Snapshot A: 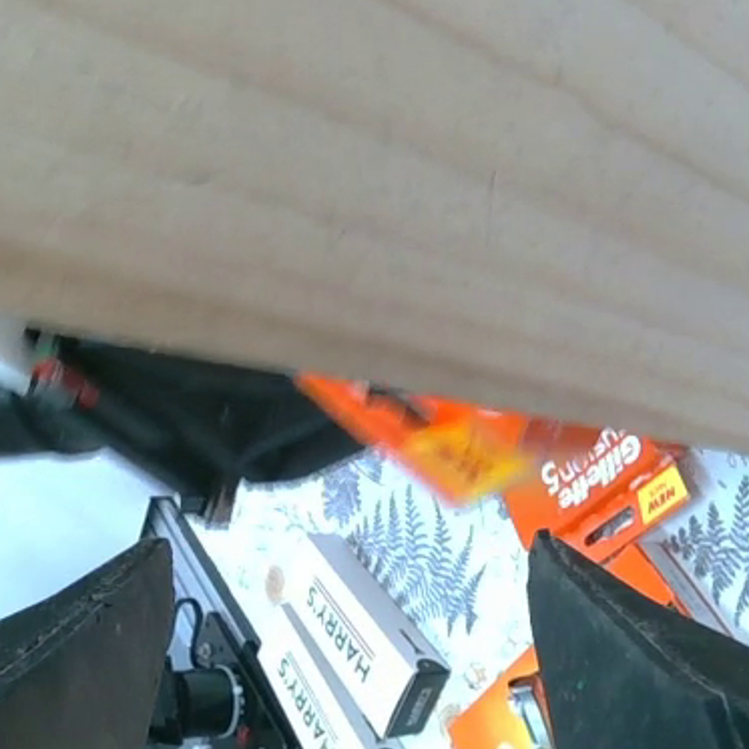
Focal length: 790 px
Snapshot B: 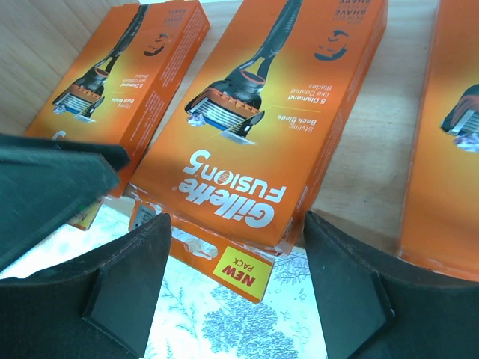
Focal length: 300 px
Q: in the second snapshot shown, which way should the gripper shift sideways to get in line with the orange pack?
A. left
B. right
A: B
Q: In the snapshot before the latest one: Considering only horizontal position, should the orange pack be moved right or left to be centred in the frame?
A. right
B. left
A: B
